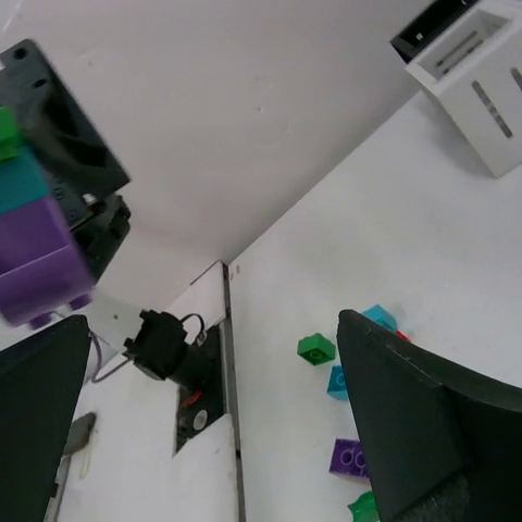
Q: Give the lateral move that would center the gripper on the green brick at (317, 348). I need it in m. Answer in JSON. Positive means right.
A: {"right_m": 0.107}
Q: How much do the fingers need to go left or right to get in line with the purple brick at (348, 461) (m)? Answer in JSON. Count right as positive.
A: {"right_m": 0.114}
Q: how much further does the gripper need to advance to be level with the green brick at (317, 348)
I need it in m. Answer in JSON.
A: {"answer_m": 0.160}
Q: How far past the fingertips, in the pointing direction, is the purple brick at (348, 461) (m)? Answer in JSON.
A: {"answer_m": 0.030}
